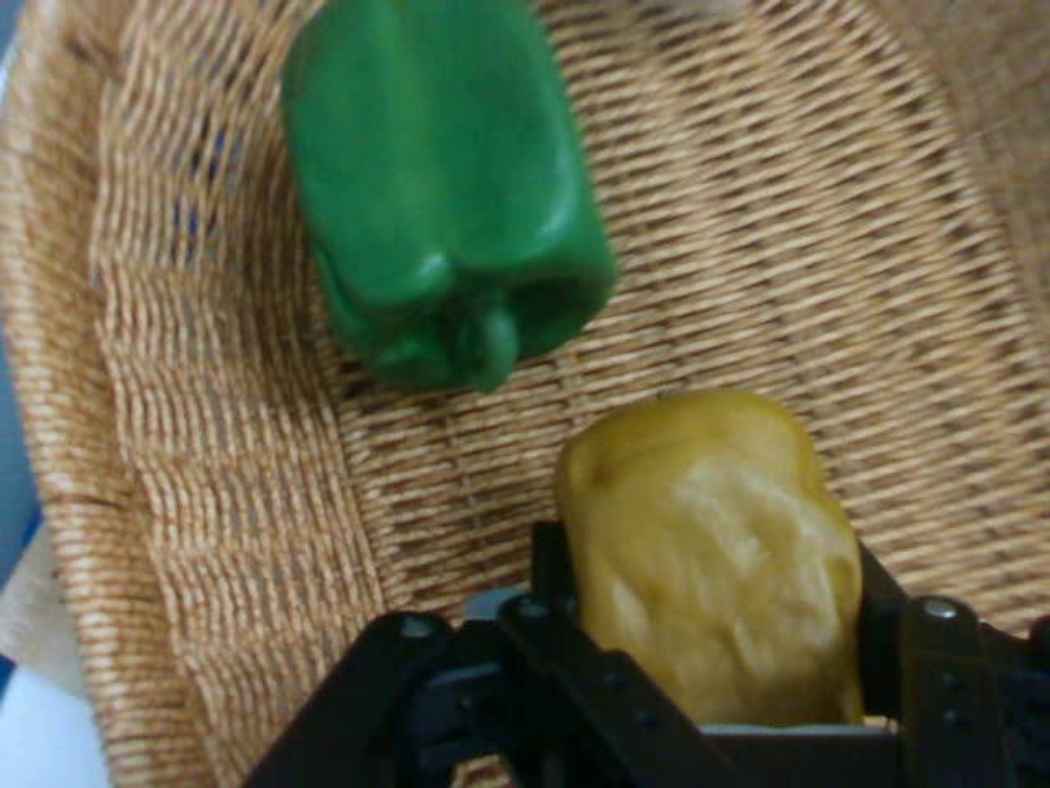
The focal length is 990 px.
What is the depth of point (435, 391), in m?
0.257
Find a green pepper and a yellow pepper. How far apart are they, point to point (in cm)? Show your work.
Green pepper: at (442, 189), depth ≈ 20.4 cm
Yellow pepper: at (714, 549), depth ≈ 15.2 cm
Offset across the image ≈ 8.0 cm
Depth offset = 20.4 − 15.2 = 5.2 cm
Total distance = √(offset across the image² + depth offset²) = √(8.0² + 5.2²) = 9.5 cm
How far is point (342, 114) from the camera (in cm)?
21.0
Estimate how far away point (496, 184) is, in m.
0.204
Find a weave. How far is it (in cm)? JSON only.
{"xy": [821, 247], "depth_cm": 26.4}
